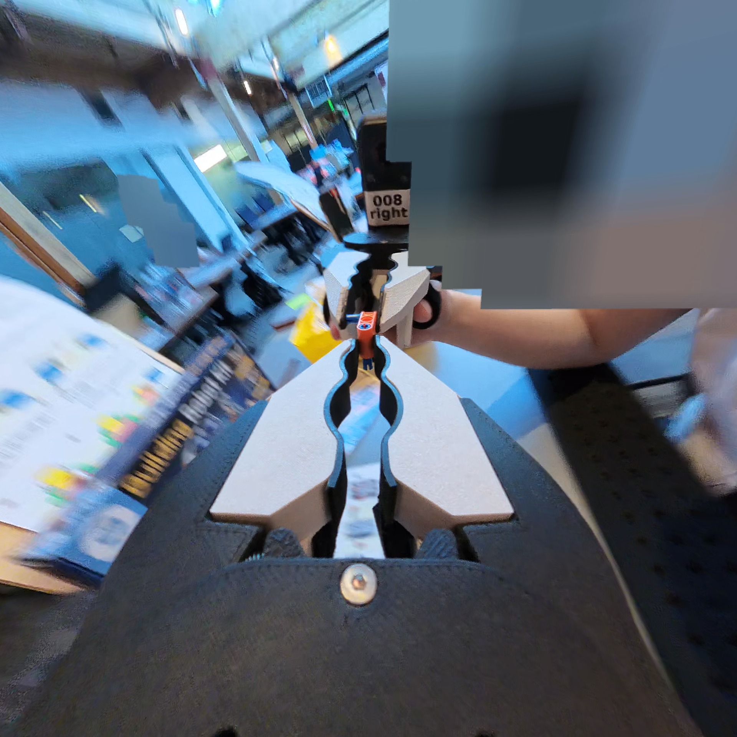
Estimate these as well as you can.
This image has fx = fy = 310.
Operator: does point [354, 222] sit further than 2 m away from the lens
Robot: No
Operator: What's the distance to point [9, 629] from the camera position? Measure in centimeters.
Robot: Around 147.3 cm
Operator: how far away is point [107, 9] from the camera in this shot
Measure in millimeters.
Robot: Around 3520 mm
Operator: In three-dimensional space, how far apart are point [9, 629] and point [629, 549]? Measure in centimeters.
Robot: Around 252.6 cm
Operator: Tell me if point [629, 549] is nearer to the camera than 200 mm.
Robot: No
